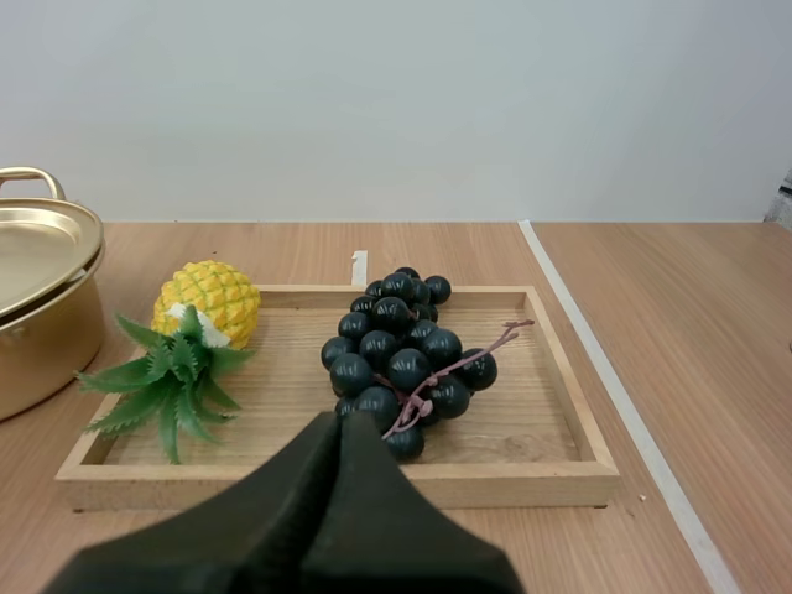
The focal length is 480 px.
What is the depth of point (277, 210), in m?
0.474
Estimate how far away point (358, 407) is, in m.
0.222
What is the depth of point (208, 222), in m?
0.478
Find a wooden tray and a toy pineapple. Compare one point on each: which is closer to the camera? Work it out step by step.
Wooden tray: at (545, 484), depth ≈ 22.6 cm
Toy pineapple: at (207, 302), depth ≈ 26.5 cm
Depths: 22.6 < 26.5
Answer: wooden tray
